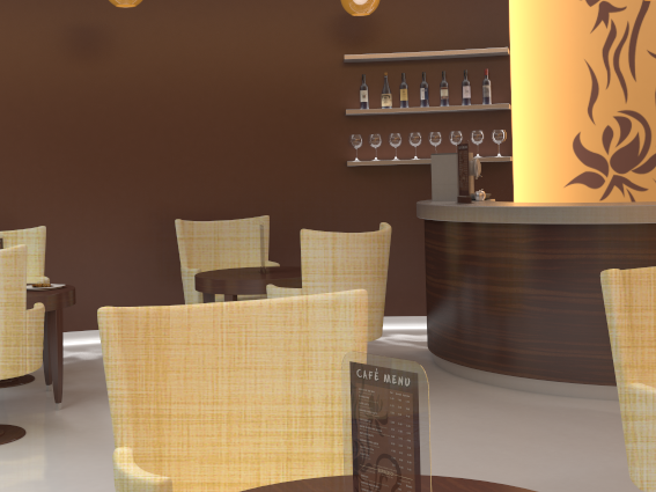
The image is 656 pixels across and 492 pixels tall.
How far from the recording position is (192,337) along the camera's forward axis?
2777 millimetres

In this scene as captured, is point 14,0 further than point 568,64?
No

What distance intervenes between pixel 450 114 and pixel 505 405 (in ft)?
11.0

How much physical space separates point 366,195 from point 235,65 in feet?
5.05

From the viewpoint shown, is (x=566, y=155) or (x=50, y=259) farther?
(x=566, y=155)

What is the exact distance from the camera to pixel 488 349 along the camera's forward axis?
6325mm

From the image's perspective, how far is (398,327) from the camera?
878 centimetres

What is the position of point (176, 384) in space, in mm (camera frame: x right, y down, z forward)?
(-404, 369, 2735)

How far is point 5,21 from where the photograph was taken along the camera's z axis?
791 cm

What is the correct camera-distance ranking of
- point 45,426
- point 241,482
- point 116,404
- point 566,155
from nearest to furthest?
point 116,404, point 241,482, point 45,426, point 566,155

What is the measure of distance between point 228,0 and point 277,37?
51 centimetres

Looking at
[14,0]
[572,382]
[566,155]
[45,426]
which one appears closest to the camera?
[45,426]

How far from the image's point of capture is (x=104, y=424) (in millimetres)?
5573

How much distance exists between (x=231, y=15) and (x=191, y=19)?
1.11 feet

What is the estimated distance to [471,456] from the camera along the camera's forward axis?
4.83 m

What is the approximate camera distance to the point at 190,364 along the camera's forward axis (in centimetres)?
277

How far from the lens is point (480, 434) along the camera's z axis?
17.1 ft

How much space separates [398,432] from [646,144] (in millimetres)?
7563

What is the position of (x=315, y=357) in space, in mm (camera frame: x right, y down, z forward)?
(-36, 302, 2820)

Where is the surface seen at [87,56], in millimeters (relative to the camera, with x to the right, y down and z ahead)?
(-1946, -1534, 8155)

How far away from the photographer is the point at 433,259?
6.88 metres

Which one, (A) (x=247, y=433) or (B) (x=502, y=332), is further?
(B) (x=502, y=332)

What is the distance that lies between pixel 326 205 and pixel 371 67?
47.7 inches
